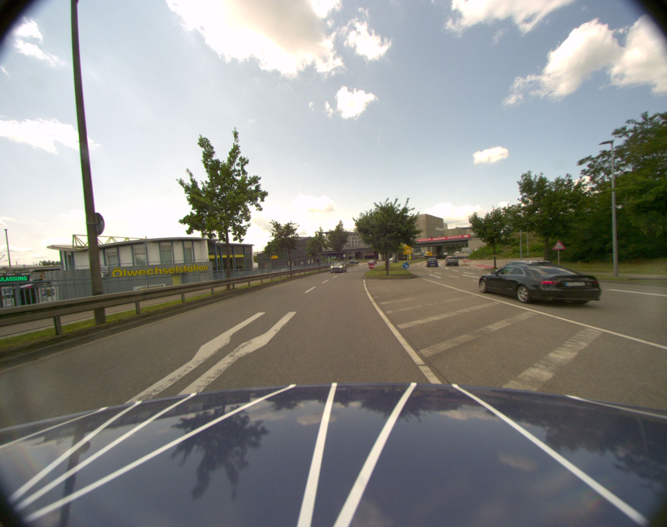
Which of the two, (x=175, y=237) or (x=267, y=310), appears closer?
(x=267, y=310)

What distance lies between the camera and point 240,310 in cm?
877

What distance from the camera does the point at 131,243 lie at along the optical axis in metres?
23.9

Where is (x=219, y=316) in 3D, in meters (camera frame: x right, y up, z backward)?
(-3.84, -1.67, -7.82)

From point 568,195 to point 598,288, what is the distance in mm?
18168

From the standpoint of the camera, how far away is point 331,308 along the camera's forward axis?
28.5 ft

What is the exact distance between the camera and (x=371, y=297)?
425 inches

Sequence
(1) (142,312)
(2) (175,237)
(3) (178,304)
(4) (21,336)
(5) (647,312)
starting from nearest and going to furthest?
(5) (647,312) → (4) (21,336) → (1) (142,312) → (3) (178,304) → (2) (175,237)

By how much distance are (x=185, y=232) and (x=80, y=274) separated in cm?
2061

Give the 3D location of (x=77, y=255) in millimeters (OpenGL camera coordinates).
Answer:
(-26599, 1145, -24174)

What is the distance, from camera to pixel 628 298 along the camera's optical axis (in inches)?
214

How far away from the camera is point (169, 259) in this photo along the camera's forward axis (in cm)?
2683

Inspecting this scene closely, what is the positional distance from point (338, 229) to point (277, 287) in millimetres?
32969

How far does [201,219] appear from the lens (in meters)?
11.9

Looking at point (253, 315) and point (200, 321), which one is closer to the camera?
point (200, 321)

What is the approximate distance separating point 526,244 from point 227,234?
7147 cm

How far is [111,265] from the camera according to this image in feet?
76.6

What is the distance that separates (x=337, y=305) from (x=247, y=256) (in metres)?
39.2

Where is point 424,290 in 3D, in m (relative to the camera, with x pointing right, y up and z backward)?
(4.95, -1.34, -12.97)

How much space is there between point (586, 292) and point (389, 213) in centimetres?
1694

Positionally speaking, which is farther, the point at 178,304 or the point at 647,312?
the point at 178,304

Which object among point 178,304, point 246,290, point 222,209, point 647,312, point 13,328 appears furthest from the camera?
point 246,290

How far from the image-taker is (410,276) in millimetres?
21140
